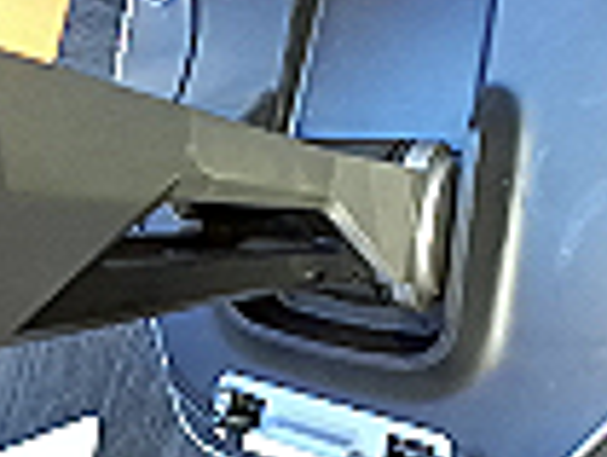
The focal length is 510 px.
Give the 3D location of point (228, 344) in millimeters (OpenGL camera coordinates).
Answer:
(-72, -112, -484)

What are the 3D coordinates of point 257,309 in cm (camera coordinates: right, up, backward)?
(-4.3, -7.6, -47.2)

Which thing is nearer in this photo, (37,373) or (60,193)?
(60,193)

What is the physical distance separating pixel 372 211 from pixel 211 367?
0.284m

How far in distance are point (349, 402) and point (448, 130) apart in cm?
24.7

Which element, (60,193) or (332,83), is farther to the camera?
(332,83)

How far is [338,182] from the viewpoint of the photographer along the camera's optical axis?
0.854ft

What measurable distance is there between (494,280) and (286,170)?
0.223m

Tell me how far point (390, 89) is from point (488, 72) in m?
0.096

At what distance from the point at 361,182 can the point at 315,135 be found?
0.229m

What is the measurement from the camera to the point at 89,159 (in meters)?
0.136

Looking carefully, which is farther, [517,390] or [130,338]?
[130,338]

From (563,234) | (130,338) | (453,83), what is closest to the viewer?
(563,234)

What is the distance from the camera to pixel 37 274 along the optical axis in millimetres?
126

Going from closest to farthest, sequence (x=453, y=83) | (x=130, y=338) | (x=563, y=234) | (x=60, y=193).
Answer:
(x=60, y=193)
(x=563, y=234)
(x=453, y=83)
(x=130, y=338)

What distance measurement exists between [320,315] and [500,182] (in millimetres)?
200

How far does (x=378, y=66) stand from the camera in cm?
47.8

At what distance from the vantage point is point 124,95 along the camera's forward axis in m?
0.147

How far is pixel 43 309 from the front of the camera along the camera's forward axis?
0.139 metres

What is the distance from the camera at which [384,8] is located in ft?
1.592

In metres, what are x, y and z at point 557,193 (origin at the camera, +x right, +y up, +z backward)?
(0.184, 0.025, -0.362)

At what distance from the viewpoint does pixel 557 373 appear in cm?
34.8

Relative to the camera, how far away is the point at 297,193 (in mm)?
232
